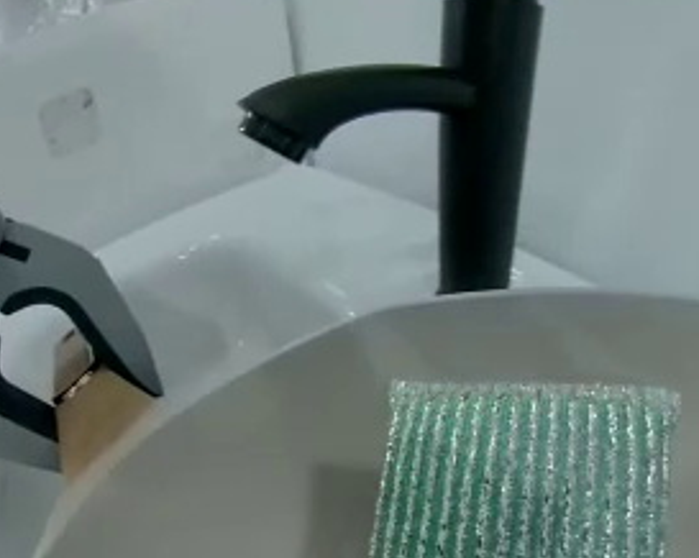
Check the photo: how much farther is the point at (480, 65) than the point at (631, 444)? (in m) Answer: Around 0.070 meters.
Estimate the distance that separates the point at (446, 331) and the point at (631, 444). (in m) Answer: Around 0.067 meters.
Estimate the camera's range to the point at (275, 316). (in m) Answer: Around 0.303 meters.
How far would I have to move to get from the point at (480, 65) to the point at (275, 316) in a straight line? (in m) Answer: Around 0.219 meters.
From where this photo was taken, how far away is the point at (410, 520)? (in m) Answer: Around 0.081 meters.
